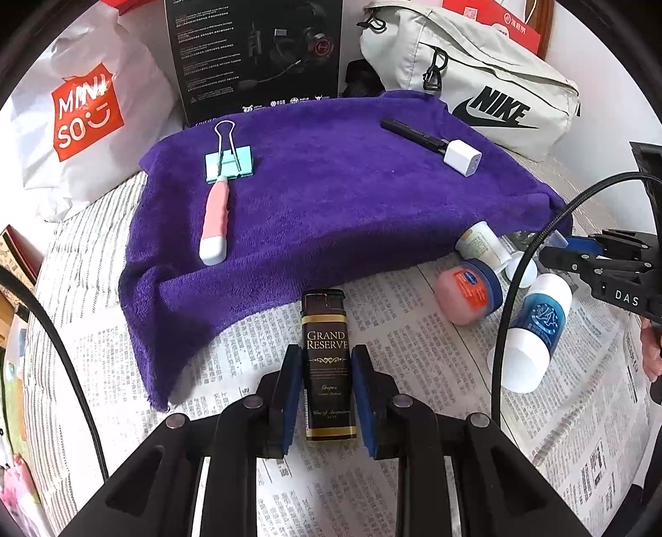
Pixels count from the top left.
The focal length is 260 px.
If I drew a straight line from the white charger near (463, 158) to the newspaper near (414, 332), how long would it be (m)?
0.180 m
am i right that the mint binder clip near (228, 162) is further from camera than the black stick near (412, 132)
Nope
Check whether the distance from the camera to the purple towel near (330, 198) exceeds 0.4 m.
Nope
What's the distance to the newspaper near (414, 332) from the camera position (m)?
0.132 m
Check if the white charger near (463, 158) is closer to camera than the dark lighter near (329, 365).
Nope
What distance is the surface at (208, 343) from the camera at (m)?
0.124 m
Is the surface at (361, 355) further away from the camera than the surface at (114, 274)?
Nope
